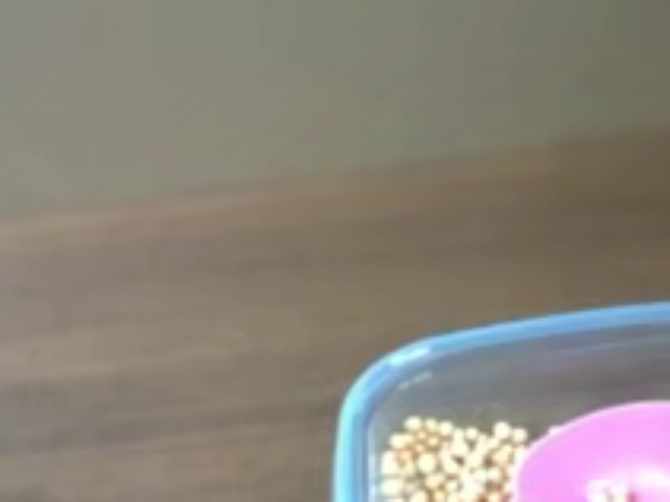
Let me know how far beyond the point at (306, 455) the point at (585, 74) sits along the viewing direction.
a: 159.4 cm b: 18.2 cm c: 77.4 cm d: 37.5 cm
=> b
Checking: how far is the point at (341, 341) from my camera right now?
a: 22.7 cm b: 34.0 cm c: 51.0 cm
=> c
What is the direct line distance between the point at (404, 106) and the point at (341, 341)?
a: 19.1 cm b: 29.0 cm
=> a
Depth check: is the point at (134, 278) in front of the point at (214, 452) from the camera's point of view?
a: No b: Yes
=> a
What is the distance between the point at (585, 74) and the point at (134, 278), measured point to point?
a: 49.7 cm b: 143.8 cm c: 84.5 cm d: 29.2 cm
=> d
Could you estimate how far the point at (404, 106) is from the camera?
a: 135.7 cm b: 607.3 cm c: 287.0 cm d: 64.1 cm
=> d
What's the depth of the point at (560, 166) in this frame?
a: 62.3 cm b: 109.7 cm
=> a
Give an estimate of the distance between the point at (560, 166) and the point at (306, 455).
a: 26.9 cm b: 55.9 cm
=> a
